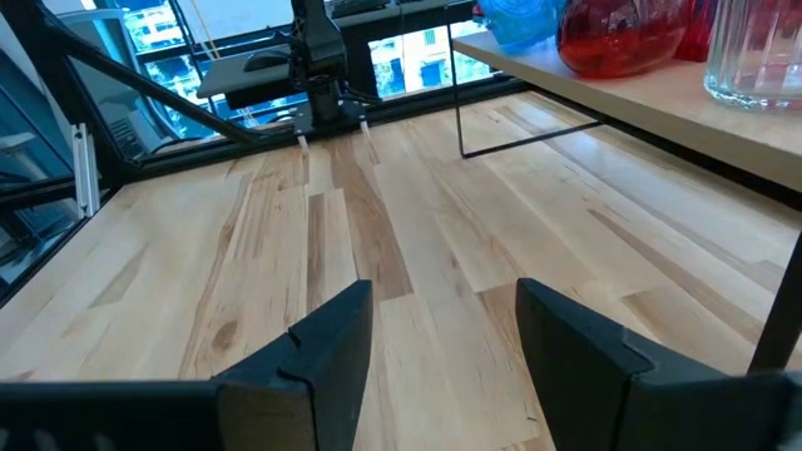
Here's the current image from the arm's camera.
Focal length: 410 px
sideways alignment to the red vase at pixel (619, 35): right by 10.0cm
the red vase at pixel (619, 35) ahead of fingertips along the tool axis: 14.0cm
